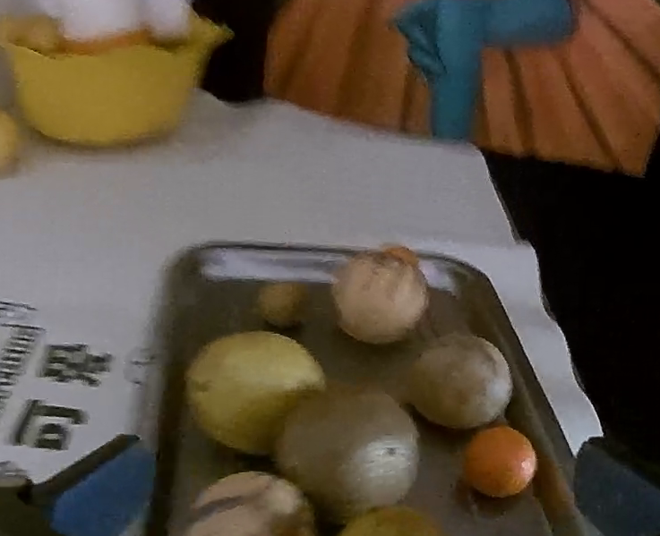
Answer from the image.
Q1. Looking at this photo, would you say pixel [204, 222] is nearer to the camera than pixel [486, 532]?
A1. no

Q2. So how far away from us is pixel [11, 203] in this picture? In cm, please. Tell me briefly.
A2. 45.9cm or so.

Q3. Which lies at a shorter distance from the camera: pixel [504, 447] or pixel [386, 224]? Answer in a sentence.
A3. It looks like pixel [504, 447] is nearer.

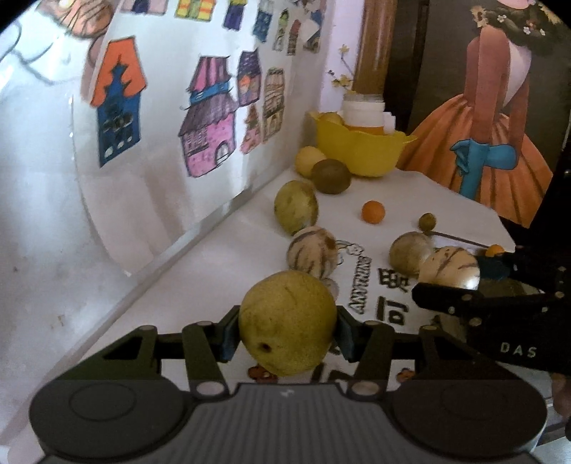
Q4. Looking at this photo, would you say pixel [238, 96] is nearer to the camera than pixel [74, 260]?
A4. no

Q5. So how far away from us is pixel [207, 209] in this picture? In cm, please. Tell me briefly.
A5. 24.3cm or so.

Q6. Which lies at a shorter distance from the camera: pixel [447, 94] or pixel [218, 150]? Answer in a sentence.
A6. It looks like pixel [218, 150] is nearer.

